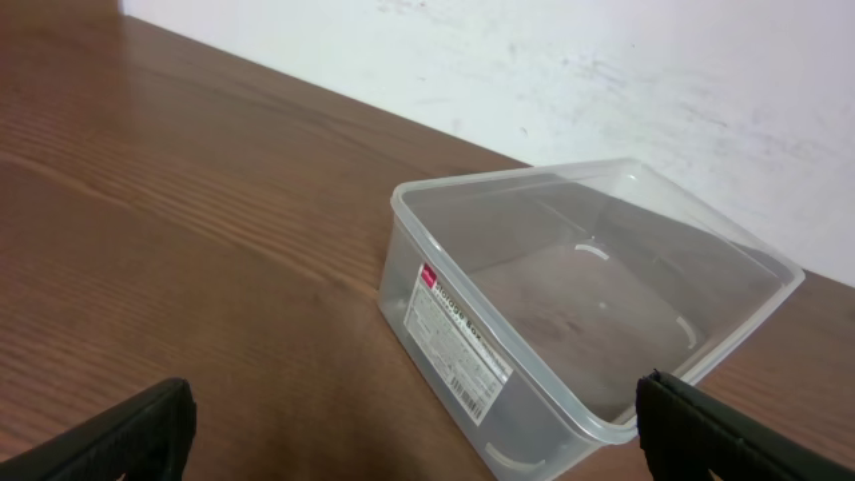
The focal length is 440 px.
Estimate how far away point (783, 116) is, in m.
0.516
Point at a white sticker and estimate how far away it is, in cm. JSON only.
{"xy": [473, 369], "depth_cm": 23.6}
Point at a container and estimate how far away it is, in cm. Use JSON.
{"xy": [575, 281], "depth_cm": 42.9}
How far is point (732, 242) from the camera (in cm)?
38.6
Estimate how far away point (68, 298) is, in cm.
26.1
